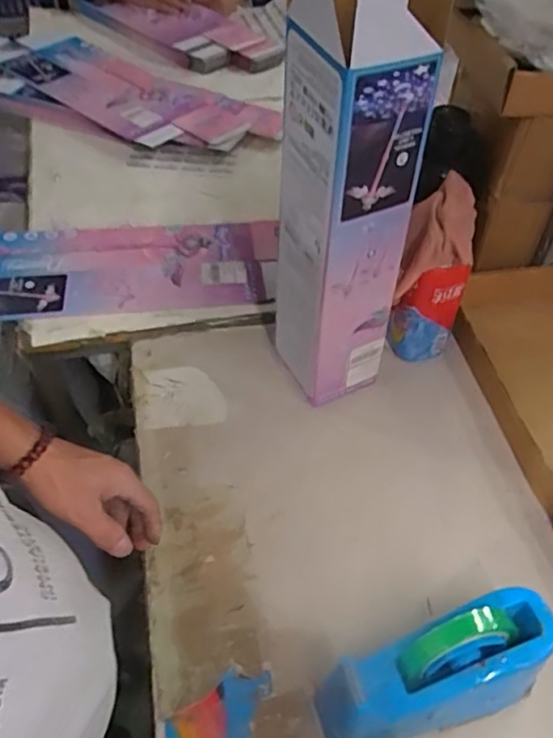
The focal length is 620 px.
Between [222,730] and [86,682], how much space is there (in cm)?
21.2

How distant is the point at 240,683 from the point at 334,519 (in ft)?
0.663

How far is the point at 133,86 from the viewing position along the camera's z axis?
4.442 ft

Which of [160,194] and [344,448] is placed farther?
[160,194]

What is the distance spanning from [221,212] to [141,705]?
76.9cm

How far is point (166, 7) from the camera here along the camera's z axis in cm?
169.4

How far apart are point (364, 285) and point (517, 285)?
361mm

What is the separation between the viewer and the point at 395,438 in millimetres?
771

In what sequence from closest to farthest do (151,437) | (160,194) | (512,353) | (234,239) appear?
1. (151,437)
2. (512,353)
3. (234,239)
4. (160,194)

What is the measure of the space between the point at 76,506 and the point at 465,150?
671 millimetres

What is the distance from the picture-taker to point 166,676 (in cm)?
55.9

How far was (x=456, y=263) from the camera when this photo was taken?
0.724 metres

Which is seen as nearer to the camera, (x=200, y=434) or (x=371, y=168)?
(x=371, y=168)

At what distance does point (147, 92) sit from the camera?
1344mm

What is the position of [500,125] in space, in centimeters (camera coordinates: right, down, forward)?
(29.5, -31.8, 80.5)

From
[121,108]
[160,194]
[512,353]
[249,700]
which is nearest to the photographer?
[249,700]

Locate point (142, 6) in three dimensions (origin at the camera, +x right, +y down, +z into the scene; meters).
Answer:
(-0.340, -0.934, 1.701)

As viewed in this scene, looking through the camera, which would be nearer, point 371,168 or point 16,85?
point 371,168

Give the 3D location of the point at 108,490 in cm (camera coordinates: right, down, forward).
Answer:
(-13.7, 10.1, 51.7)

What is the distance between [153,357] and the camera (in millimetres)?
849

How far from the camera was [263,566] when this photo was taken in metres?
0.636

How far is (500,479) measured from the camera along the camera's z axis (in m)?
0.710

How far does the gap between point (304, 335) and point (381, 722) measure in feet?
1.332
